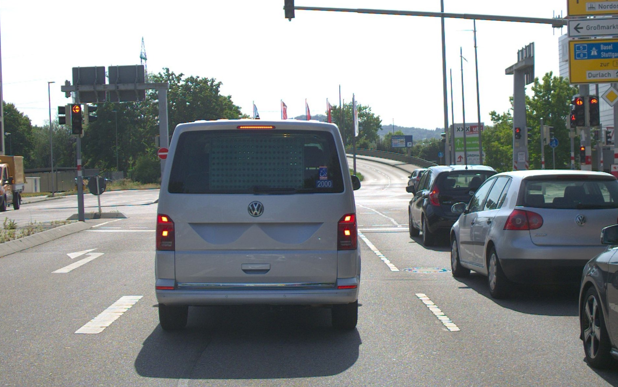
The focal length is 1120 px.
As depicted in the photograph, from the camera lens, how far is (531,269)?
12365 millimetres

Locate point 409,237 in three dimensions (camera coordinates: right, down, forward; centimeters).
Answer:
(211, 91, 2357)

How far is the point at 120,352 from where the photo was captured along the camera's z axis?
9331mm

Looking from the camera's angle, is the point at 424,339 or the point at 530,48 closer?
the point at 424,339

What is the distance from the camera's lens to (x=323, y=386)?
26.2 feet

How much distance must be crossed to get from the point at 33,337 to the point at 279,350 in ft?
7.89

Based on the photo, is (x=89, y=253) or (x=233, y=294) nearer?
(x=233, y=294)

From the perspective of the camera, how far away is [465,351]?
937cm

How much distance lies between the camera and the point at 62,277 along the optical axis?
1563cm

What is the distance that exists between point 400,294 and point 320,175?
3.89m

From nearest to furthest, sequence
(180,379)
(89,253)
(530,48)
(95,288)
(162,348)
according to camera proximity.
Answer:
(180,379) → (162,348) → (95,288) → (89,253) → (530,48)

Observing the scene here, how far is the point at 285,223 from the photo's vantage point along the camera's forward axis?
10002 mm

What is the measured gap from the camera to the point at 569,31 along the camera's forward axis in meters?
30.6

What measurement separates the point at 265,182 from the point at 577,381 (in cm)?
323

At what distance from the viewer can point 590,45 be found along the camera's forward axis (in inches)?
1195

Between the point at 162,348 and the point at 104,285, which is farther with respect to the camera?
the point at 104,285

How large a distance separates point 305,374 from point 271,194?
1999 mm

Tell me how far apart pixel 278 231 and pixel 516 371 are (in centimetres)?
249

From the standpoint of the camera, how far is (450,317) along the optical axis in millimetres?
11411

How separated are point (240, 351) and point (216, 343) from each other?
17.8 inches

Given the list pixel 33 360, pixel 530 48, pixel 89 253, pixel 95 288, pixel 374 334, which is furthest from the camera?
pixel 530 48

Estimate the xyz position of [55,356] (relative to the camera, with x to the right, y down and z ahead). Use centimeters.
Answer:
(-206, 131, 912)

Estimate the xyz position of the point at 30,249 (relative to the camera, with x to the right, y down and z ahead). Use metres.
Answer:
(-5.07, 1.00, 20.43)
